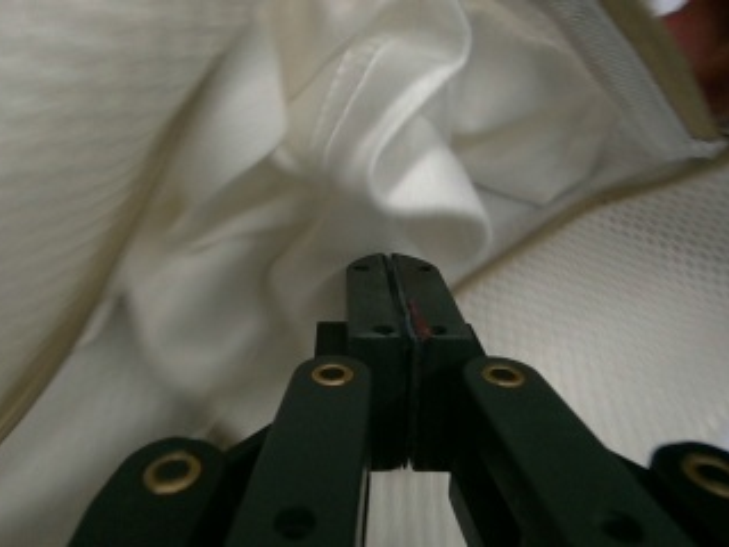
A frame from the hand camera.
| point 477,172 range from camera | 16cm |
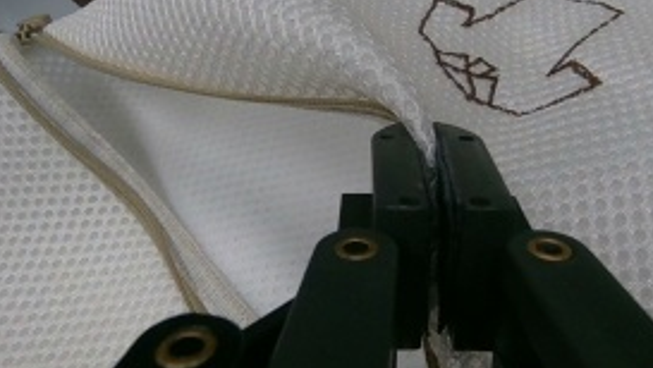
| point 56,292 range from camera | 15cm |
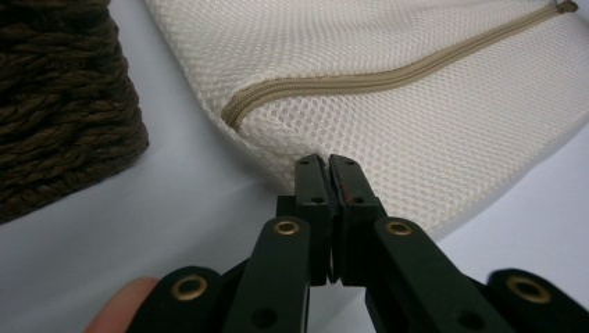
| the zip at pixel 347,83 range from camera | 15cm |
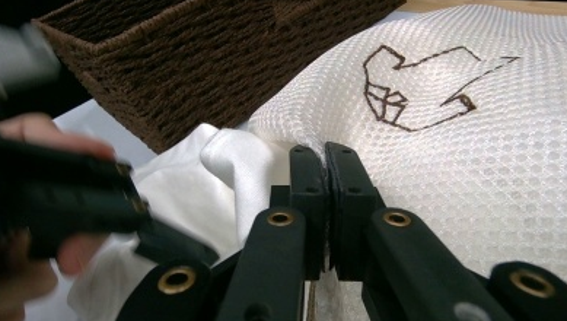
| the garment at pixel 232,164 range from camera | 14cm |
